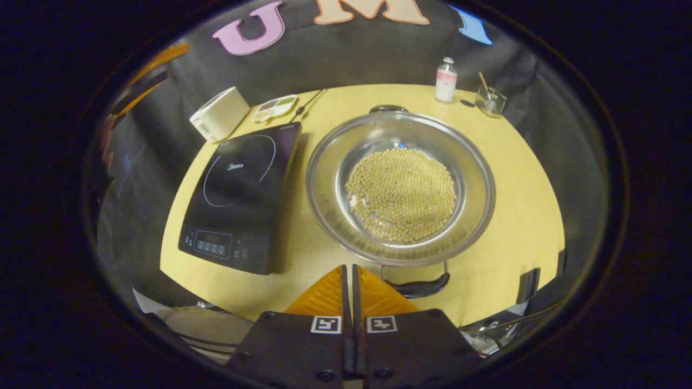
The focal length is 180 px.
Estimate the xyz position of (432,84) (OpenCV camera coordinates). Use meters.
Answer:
(0.336, -0.512, 0.472)

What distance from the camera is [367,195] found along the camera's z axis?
27.8 centimetres

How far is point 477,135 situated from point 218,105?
0.76 metres

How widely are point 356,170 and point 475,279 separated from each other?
11.33 inches

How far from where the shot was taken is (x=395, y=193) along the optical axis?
0.27 m

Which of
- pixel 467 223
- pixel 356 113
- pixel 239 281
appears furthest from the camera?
pixel 356 113

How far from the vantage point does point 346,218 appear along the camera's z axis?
0.830 ft

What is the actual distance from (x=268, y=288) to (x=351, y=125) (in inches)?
13.20

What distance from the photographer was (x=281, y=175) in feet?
0.87

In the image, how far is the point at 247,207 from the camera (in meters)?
0.23

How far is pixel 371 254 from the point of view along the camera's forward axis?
0.589 feet

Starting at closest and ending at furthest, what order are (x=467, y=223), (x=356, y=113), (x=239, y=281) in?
1. (x=467, y=223)
2. (x=239, y=281)
3. (x=356, y=113)

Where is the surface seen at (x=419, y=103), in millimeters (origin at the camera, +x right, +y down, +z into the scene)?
(223, -330, 419)

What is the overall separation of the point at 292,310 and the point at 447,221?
0.24m

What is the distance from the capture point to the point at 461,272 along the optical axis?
193mm

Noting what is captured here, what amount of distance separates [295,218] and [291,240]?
0.146 feet

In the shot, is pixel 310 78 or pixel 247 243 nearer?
pixel 247 243

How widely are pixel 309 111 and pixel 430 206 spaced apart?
47.2cm

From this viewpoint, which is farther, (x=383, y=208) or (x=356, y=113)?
(x=356, y=113)

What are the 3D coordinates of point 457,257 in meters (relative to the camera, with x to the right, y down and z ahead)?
(0.165, 0.099, 0.207)

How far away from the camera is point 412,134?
0.28m

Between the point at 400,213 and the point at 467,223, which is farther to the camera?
the point at 400,213

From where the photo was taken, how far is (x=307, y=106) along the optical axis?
19.79 inches
